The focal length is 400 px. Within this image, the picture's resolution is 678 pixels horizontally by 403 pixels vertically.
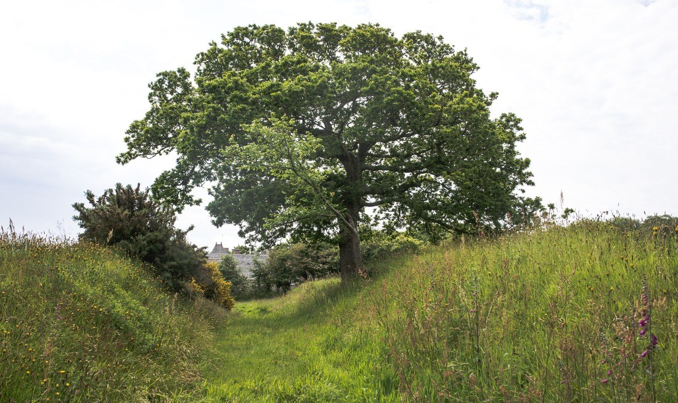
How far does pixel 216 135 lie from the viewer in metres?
15.7

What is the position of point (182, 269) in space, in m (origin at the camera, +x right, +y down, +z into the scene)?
(-5.39, 2.35, 13.86)

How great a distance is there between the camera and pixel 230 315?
58.6ft

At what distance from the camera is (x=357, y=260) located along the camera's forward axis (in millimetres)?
16062

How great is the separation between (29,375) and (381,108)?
13.2m

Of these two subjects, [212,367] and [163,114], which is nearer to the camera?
[212,367]

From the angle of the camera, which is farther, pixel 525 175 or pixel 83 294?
pixel 525 175

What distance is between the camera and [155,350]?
694 centimetres

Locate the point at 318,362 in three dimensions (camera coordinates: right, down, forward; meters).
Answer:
(-0.36, 2.83, 7.07)

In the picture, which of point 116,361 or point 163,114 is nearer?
point 116,361

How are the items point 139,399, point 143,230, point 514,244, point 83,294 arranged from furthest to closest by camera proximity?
point 143,230 → point 514,244 → point 83,294 → point 139,399

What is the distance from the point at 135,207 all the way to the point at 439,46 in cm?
1542

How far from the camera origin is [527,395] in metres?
3.81

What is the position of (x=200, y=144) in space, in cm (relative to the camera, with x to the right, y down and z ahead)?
(-554, -228, 1606)

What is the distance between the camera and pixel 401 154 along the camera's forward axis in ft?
58.5

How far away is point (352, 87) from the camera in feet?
51.1

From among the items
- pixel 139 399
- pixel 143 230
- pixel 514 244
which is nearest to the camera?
pixel 139 399

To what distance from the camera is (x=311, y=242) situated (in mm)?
17859

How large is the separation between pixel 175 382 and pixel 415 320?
3.75 meters

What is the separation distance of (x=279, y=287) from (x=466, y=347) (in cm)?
3350

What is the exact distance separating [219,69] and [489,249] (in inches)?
616

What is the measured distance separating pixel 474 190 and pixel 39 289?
15216 mm

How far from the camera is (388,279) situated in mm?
11578
